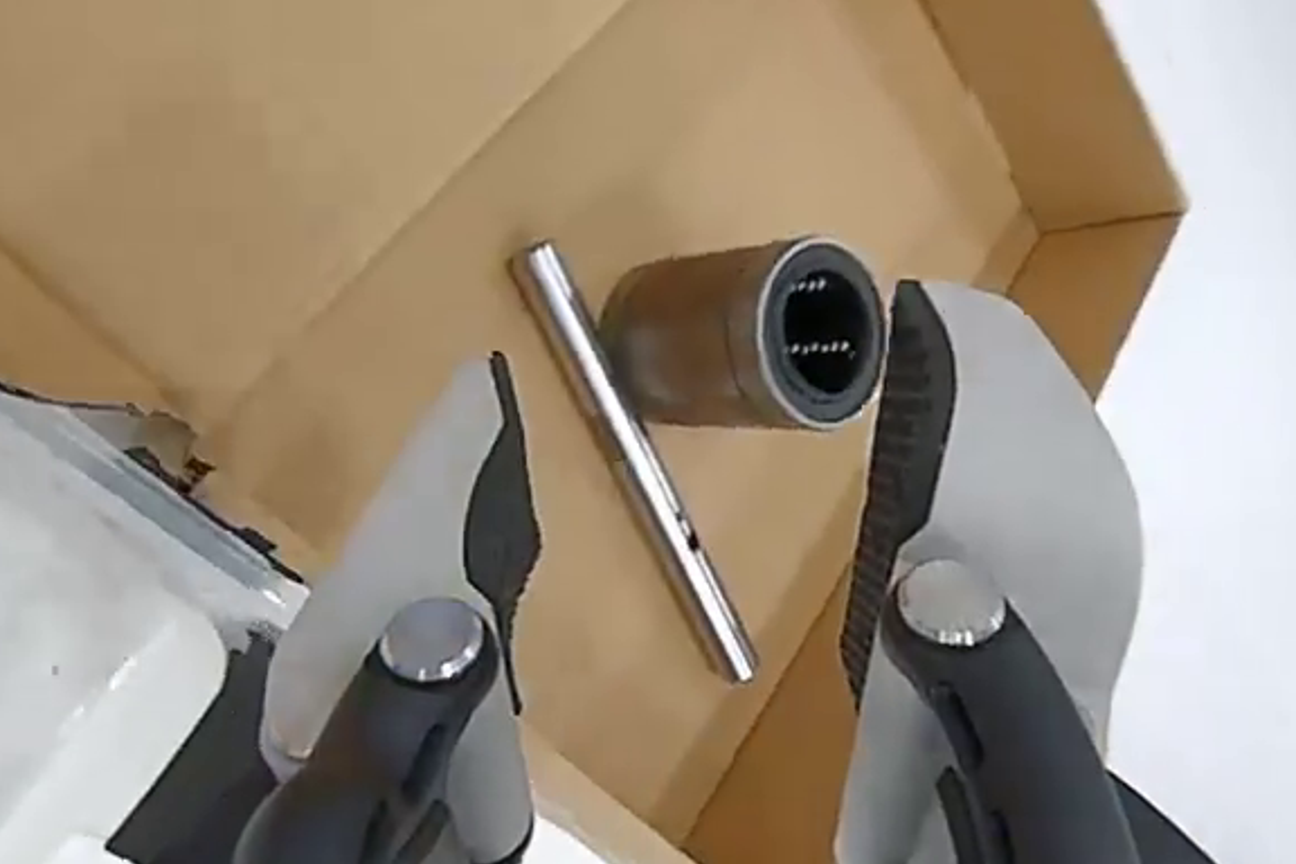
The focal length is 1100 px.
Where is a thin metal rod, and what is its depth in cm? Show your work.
Pixel: (635, 464)
Edge pixels: (529, 247), (746, 682)
Apparent span = √((746 - 529)² + (682 - 247)²) = 486 px
True span ≈ 14.8 cm
Distance from the camera = focal length × true span / apparent span = 1100 × 14.8 / 486 = 33.5 cm
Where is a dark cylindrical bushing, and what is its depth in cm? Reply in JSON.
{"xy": [741, 334], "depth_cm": 27.8}
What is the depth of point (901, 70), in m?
0.404
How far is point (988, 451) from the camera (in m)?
0.102
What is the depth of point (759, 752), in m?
0.349
